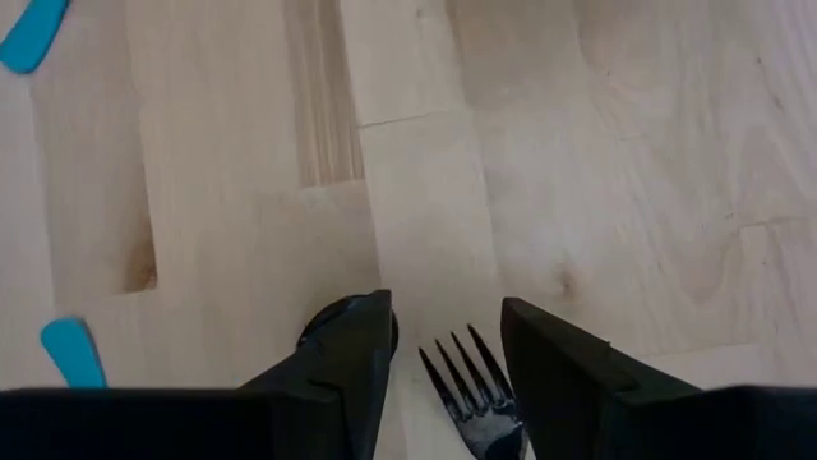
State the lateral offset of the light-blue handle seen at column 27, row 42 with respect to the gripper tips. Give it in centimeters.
17.7 cm to the left
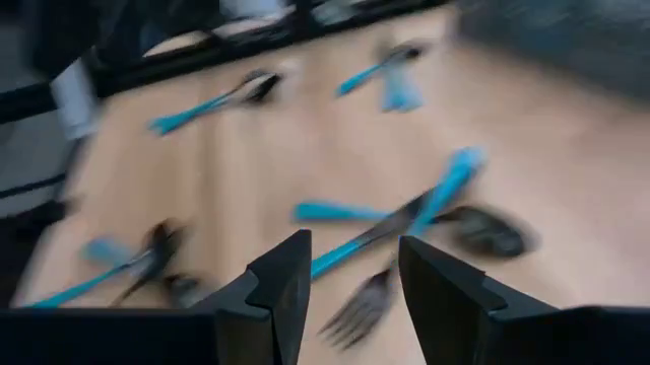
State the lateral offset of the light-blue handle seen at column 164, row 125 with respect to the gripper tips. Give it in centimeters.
23.0 cm to the left
